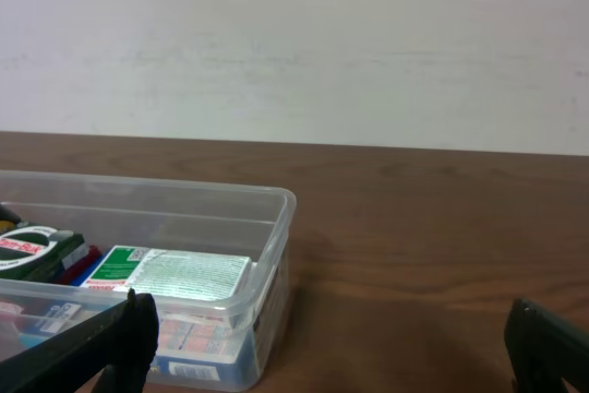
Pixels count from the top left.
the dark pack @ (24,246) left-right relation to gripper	Left
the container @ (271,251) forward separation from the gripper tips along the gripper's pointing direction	11.7 centimetres
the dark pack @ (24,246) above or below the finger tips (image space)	Above
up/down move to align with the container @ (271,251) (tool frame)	Down 5.5 centimetres
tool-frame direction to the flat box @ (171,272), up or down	Down
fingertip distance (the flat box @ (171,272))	20.9 centimetres
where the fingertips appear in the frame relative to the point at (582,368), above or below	Above
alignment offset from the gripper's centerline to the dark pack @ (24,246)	Left 24.7 centimetres, down 8.3 centimetres
